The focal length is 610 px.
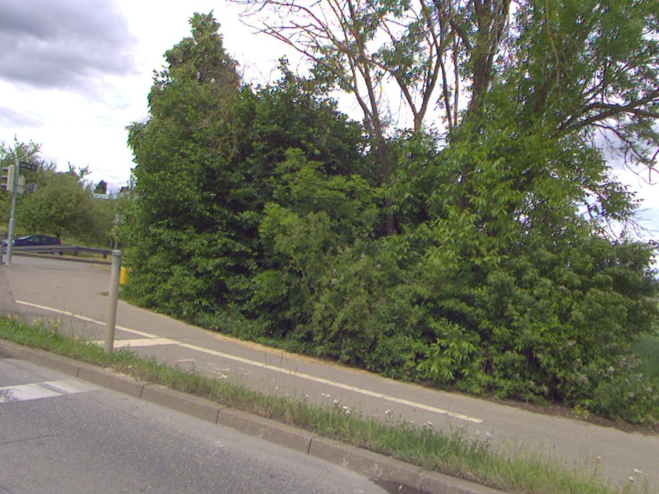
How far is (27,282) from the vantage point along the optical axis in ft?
55.6

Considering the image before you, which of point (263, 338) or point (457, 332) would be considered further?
point (263, 338)

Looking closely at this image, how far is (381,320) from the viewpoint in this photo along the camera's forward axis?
1064 cm

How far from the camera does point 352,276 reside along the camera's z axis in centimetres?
1078

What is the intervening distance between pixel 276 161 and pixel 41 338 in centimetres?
734

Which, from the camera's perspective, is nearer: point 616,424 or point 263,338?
point 616,424

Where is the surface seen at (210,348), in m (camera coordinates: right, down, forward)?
(-2.03, 1.65, 10.40)

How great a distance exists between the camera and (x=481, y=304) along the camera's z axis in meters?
10.3

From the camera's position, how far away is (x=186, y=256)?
550 inches

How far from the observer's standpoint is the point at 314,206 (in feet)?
39.6

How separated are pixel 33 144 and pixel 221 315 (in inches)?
1773

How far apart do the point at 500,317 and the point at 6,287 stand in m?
11.8

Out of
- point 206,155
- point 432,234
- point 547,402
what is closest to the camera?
point 547,402

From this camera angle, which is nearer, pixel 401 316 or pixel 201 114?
pixel 401 316

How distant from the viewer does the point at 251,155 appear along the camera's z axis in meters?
14.7

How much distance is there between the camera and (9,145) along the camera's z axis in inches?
1997

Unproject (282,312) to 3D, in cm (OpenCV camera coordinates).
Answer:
(-94, 128, 1240)

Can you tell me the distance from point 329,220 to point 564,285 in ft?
14.0

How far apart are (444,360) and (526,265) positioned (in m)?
2.11

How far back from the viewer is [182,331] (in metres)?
11.9

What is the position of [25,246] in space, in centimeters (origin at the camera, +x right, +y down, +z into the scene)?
(-1978, -5, 4043)

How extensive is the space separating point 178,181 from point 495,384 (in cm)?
786

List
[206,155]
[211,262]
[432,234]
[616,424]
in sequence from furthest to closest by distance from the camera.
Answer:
[206,155] → [211,262] → [432,234] → [616,424]
